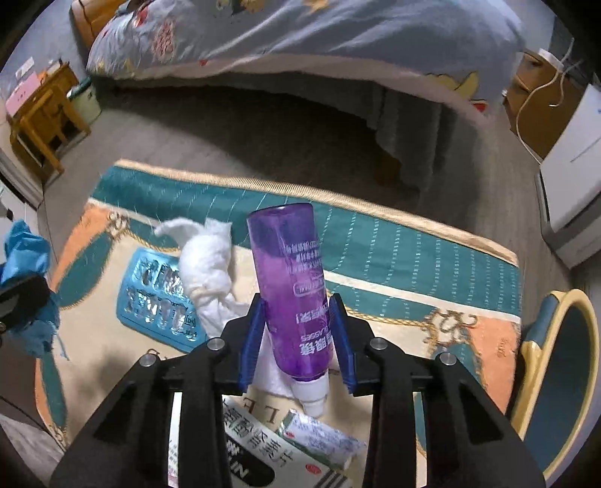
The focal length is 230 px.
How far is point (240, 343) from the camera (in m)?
0.080
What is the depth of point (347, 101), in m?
0.340
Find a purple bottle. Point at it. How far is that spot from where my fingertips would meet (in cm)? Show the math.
Where the fingertips would meet: at (299, 309), depth ≈ 12.9 cm
Purple bottle: at (282, 232), depth ≈ 9.6 cm
Forward = object depth − fingertip depth = 9.6 − 12.9 = -3.3 cm
Right of the fingertips ≈ -0.7 cm
Down from the fingertips ≈ -4.2 cm
Distance = √(forward² + right² + down²) = √((-3.3)² + (-0.7)² + (-4.2)²) = 5.4 cm
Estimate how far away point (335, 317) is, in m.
0.100
